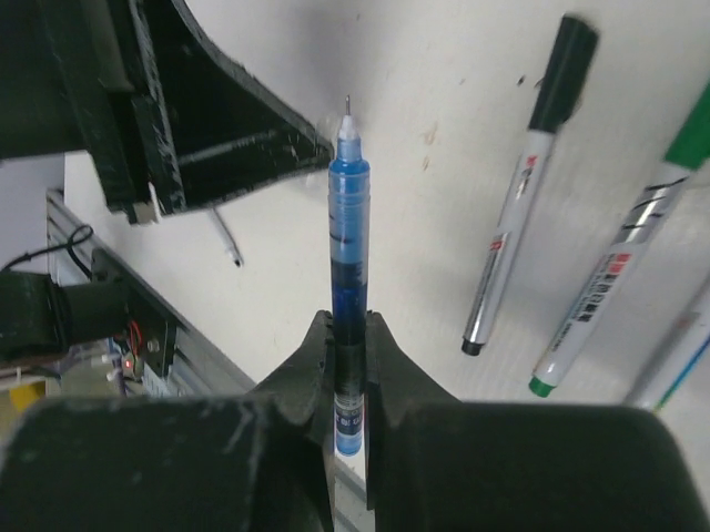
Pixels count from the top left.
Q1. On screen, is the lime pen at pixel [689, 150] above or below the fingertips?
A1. The lime pen at pixel [689, 150] appears above the fingertips in the photo.

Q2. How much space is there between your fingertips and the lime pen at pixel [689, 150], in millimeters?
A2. Close to 123mm.

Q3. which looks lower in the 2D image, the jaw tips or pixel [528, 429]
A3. Pixel [528, 429] is lower in the 2D image.

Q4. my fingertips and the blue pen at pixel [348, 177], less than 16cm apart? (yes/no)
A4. Yes

